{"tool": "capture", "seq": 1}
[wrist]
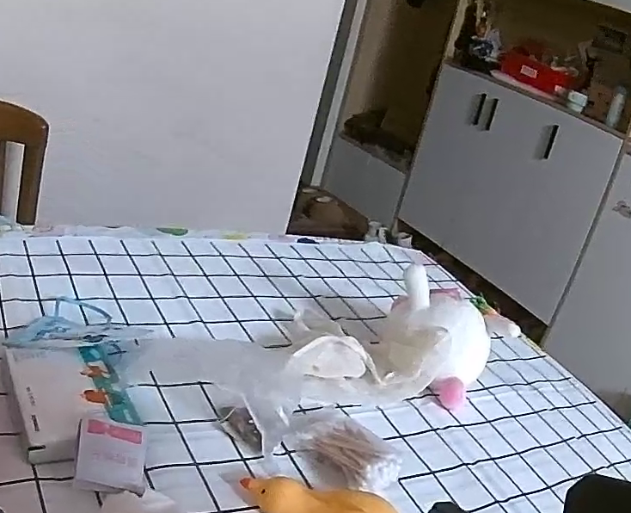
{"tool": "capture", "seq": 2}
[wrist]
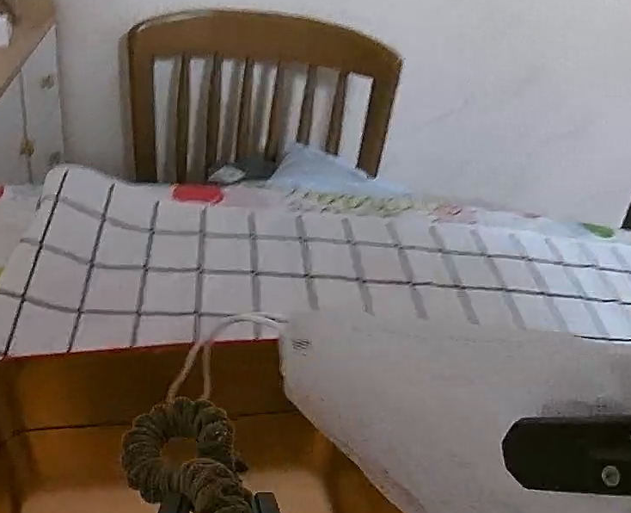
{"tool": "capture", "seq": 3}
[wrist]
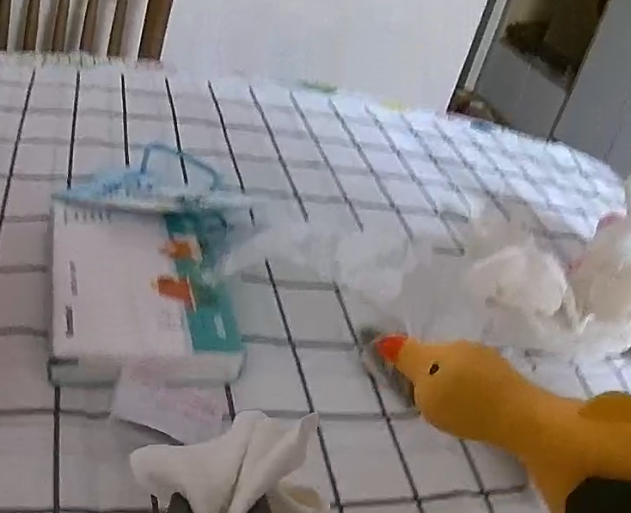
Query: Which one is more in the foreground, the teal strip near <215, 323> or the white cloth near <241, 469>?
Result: the white cloth
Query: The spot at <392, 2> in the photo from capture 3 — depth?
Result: ~1.31 metres
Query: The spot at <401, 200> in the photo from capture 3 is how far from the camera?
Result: ~0.49 metres
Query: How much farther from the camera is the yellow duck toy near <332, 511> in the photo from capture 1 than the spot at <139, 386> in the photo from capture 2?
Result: 0.10 metres
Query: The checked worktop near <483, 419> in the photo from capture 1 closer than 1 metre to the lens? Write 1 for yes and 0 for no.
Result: 1
